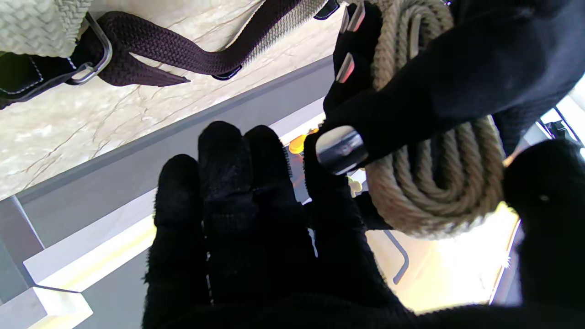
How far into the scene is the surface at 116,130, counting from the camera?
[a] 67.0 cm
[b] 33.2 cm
b
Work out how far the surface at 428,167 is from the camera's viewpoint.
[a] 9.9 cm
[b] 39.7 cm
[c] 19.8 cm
a
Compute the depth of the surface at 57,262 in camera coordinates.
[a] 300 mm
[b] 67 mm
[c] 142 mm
a
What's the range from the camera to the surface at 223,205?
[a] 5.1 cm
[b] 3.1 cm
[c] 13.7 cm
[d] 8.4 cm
d
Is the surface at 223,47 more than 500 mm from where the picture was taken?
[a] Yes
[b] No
b
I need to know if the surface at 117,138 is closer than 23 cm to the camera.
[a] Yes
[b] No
b
